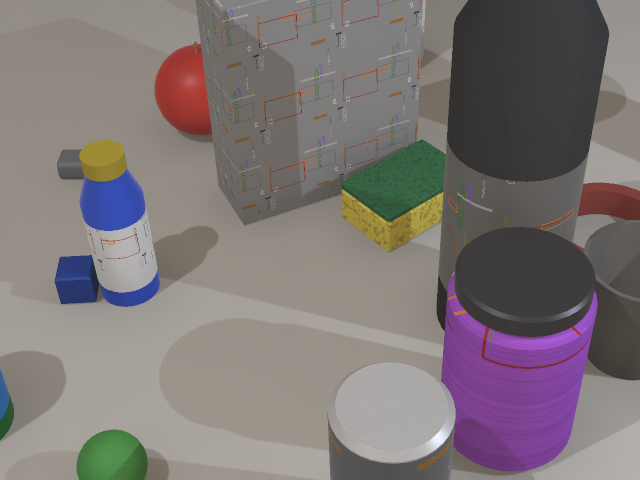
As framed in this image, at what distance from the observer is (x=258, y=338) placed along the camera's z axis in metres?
0.727

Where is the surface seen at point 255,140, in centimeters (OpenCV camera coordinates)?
(-4.9, -7.5, 77.2)

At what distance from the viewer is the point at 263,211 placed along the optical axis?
819 mm

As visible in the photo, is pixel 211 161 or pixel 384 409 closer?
pixel 384 409

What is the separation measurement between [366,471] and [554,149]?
218 mm

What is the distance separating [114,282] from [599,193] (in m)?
0.381

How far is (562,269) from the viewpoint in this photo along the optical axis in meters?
0.573

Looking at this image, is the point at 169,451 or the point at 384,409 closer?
the point at 384,409

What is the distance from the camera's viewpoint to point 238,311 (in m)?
0.748

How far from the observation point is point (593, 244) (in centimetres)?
67.1

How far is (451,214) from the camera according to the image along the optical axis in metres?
0.656

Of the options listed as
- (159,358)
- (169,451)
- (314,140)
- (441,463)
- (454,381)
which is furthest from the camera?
(314,140)

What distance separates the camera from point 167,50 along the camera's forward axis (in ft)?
3.372

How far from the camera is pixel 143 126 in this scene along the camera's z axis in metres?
0.929

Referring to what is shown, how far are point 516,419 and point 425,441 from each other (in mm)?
109

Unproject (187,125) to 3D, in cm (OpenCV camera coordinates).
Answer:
(-11.5, -9.9, 88.1)

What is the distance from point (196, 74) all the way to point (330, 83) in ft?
0.483
